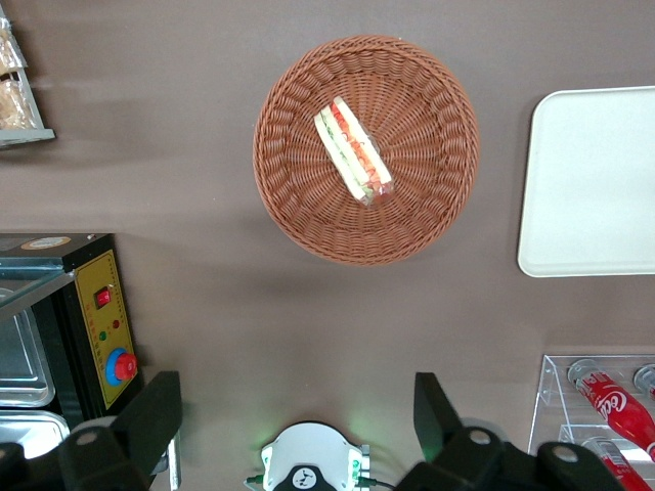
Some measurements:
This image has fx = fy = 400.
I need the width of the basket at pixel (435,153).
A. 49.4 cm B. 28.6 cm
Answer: B.
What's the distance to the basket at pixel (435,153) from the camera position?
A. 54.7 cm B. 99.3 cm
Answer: A.
